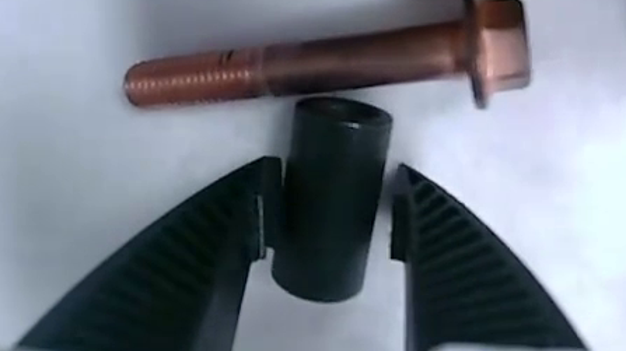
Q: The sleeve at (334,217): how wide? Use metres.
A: 0.018 metres.
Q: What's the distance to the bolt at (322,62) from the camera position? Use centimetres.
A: 10.8 centimetres.
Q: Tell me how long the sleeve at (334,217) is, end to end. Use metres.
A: 0.039 metres.
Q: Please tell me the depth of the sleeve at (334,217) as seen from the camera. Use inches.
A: 4.5 inches.
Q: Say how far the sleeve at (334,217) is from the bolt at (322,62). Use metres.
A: 0.028 metres.
